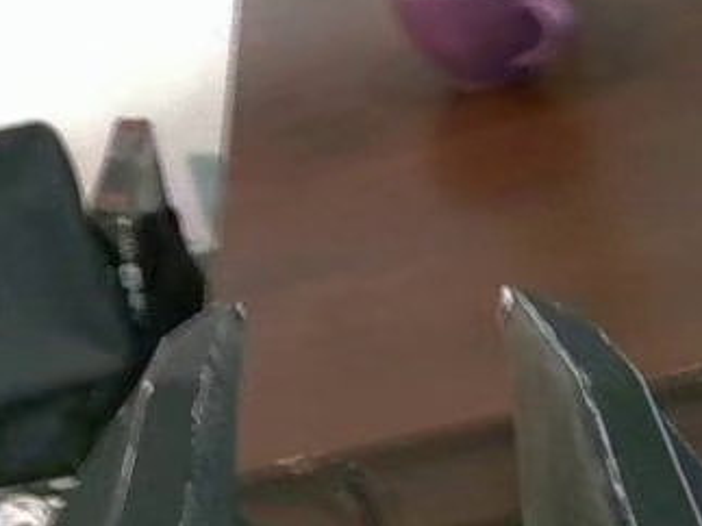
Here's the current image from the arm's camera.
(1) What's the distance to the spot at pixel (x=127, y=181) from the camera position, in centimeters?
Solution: around 106.4 centimeters
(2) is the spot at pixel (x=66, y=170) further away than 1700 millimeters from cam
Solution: no
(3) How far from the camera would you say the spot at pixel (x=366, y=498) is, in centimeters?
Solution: around 31.1 centimeters
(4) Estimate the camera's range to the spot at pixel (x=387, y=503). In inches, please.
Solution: around 12.3 inches
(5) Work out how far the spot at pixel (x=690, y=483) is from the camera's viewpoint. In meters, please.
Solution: around 0.077 meters
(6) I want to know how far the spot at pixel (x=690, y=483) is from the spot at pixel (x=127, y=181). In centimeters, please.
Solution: around 103.8 centimeters
